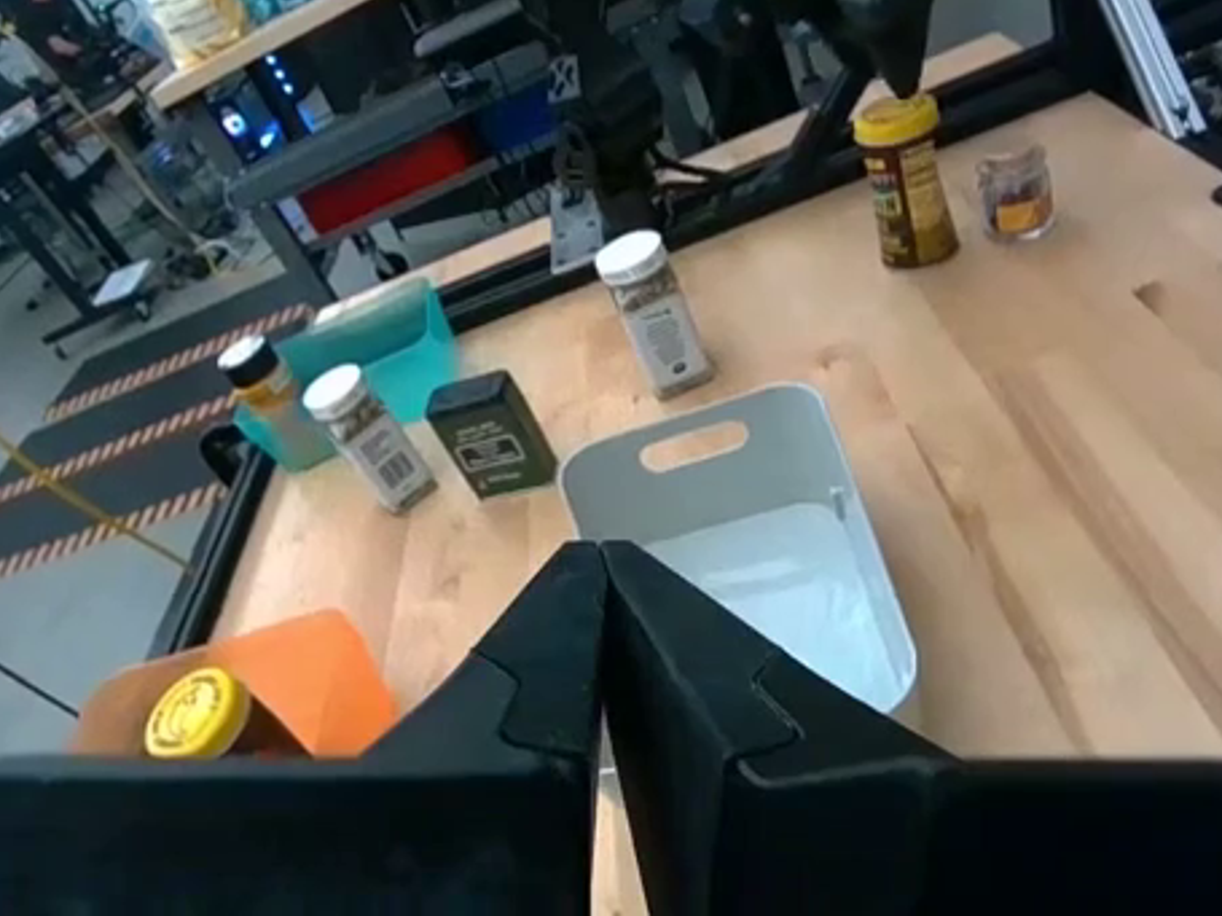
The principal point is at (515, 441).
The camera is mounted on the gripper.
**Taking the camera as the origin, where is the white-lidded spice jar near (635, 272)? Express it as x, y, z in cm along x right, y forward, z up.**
(7.5, 54.5, 10.5)

